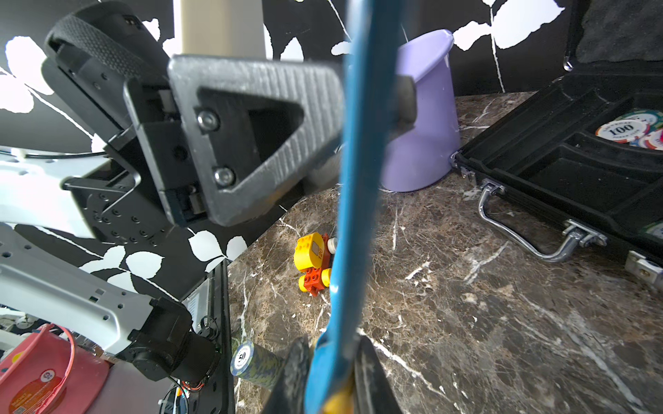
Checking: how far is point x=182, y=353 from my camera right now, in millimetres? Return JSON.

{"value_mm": 364}

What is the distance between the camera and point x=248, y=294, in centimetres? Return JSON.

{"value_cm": 50.1}

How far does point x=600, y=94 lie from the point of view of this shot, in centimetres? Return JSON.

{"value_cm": 31.7}

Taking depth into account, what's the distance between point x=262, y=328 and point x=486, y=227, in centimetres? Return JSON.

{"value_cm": 38.2}

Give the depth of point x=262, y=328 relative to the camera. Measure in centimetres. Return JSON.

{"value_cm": 41.0}

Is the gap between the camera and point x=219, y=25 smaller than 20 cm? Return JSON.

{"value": true}

